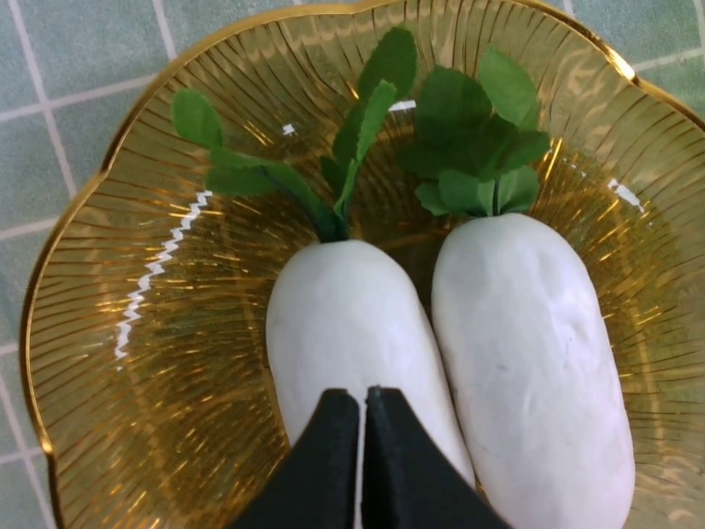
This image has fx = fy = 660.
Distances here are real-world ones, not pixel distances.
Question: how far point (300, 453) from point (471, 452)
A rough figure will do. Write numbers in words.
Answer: six inches

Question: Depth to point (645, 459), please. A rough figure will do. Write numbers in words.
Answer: ten inches

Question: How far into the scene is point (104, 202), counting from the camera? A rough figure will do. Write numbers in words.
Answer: eight inches

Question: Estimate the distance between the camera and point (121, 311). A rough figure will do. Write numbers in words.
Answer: nine inches

